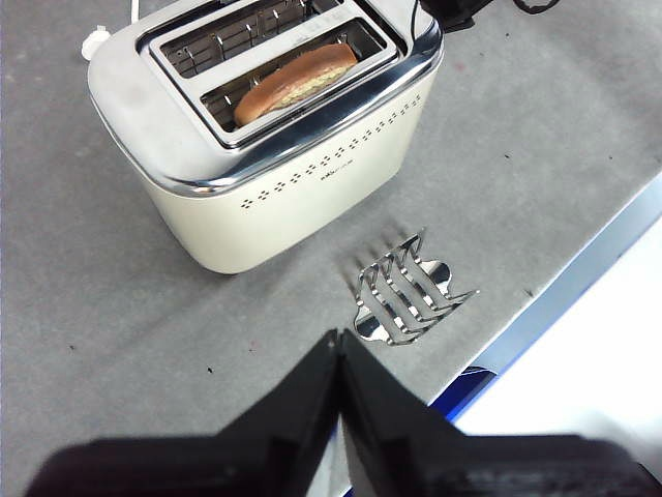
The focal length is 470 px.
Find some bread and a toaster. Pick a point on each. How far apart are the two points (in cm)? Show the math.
Bread: at (318, 67), depth ≈ 31.9 cm
Toaster: at (240, 194), depth ≈ 30.8 cm
Difference in the image plane ≈ 10.0 cm
Depth difference = 31.9 − 30.8 = 1.1 cm
Straight-line distance = √(difference in the image plane² + depth difference²) = √(10.0² + 1.1²) = 10.1 cm
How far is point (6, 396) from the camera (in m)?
0.406
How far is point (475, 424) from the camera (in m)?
0.430
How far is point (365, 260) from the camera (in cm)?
47.7
